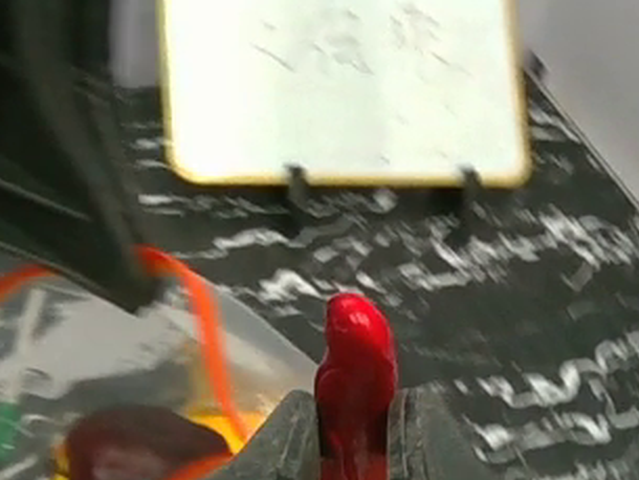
Q: Compute the depth of point (564, 380) in camera coordinates. I need it in mm. No need to be exact.
A: 641
Q: Camera distance of point (237, 233), in mm? No need to be exact.
A: 705
Q: What is the Euclidean distance between point (474, 172) and point (237, 233), in mm? No need to be exact.
A: 202
Q: what is distance of point (633, 351) to the camera
I need it in mm. No need to be exact.
A: 673
Q: Report the depth value at point (409, 302). I need it in mm. No need to be exact.
A: 676
